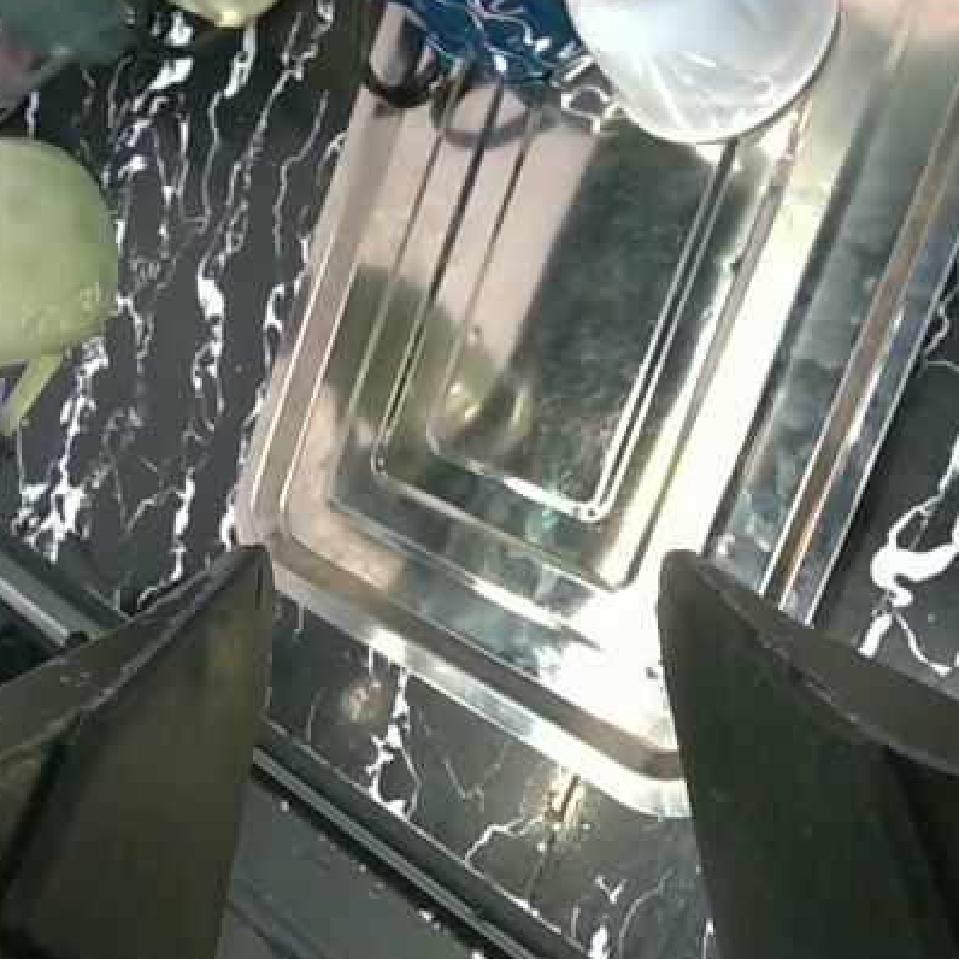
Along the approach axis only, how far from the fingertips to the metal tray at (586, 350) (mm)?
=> 182
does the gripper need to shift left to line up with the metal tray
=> no
